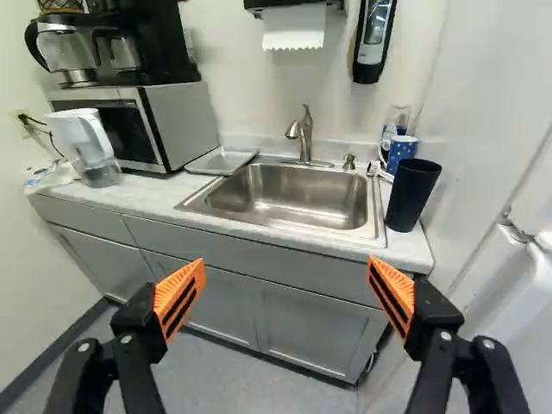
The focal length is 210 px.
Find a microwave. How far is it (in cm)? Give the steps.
Pixel: (159, 127)
Opposite edges: (131, 87), (136, 169)
Apparent size = √((136 − 131)² + (169 − 87)²) = 82 px
Physical size ≈ 31.0 cm
Depth = focal length × physical size / apparent size = 210 × 31.0 / 82 = 79.4 cm
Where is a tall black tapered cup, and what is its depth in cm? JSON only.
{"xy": [417, 176], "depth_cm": 43.4}
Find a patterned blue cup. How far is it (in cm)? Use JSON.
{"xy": [403, 148], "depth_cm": 71.6}
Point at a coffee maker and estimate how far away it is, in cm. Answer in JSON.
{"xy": [127, 42], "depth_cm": 70.6}
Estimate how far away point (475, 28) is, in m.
0.418
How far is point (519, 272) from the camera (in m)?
0.247
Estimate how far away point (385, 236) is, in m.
0.518
